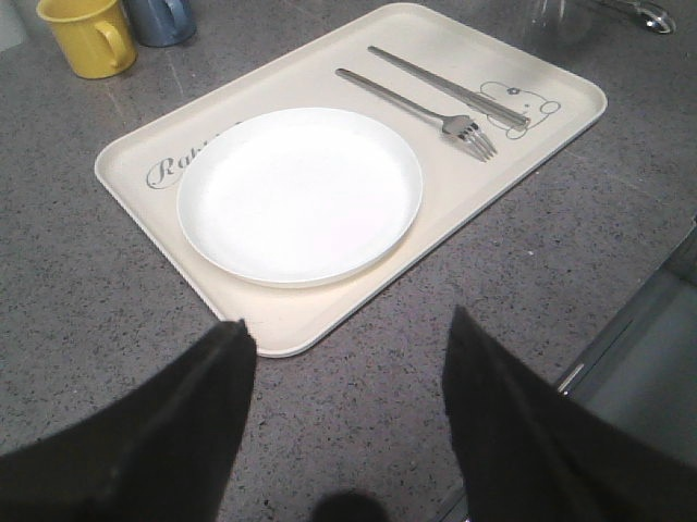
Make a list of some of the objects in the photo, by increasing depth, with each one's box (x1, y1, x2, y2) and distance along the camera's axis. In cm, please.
1. white plate: [178, 108, 423, 287], 41.4 cm
2. silver fork: [335, 69, 497, 162], 44.4 cm
3. beige tray: [95, 3, 607, 357], 45.1 cm
4. silver knife: [368, 46, 529, 129], 46.7 cm
5. yellow mug: [37, 0, 137, 78], 51.1 cm

